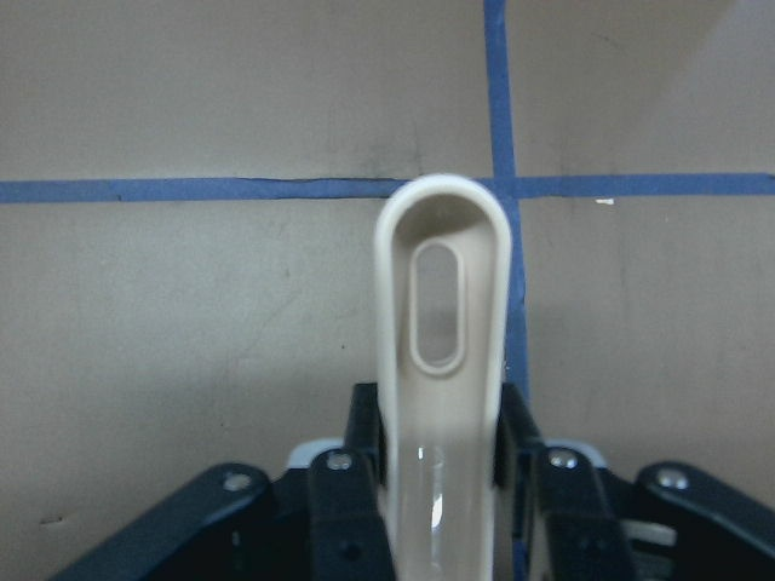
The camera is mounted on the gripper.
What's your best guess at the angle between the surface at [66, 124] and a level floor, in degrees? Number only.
0
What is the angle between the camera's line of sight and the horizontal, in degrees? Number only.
83
